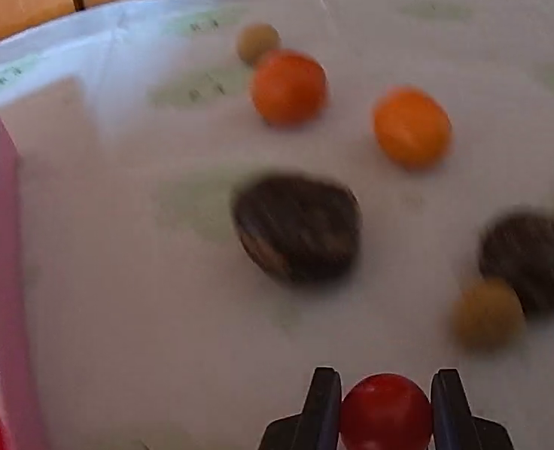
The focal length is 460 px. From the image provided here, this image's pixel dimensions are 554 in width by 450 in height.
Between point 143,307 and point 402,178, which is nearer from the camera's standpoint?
point 143,307

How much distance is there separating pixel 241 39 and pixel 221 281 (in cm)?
16.6

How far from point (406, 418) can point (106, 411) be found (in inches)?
4.05

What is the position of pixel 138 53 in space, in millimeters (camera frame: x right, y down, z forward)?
(-104, -121, 307)

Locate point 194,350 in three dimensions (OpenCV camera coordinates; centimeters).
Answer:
(-3.0, 4.3, 15.8)

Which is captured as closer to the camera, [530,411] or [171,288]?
[530,411]

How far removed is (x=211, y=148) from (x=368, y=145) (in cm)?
7.8

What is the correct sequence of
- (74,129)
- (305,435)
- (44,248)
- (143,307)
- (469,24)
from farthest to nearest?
(469,24) → (74,129) → (44,248) → (143,307) → (305,435)

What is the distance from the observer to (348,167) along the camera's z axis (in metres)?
0.212

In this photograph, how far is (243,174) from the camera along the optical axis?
0.215 meters

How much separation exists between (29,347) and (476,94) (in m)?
0.261

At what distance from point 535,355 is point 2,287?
0.202 metres

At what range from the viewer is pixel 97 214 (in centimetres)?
20.8

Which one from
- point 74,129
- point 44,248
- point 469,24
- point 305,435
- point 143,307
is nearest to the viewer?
point 305,435

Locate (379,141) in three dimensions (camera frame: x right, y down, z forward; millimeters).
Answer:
(46, -38, 205)

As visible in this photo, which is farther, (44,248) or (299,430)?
(44,248)

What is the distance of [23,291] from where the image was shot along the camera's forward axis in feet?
0.596

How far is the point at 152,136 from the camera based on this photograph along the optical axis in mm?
242

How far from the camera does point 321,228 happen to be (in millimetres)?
158

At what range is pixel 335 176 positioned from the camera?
0.209 metres

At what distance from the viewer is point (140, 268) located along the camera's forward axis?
0.185 m

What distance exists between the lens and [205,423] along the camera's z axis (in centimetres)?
14.0

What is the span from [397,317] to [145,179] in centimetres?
13.5
